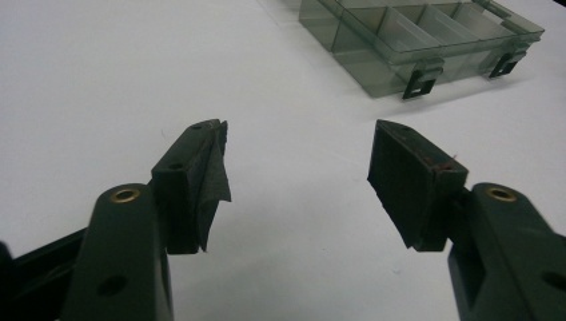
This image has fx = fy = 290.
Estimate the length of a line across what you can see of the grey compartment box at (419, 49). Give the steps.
Actual size ~ 18.2 cm
Endpoints: (326, 49), (526, 49)
Size in the image = 526 - 326 = 200 px
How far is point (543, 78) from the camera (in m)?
0.305
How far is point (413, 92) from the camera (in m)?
0.229
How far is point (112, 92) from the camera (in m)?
0.184
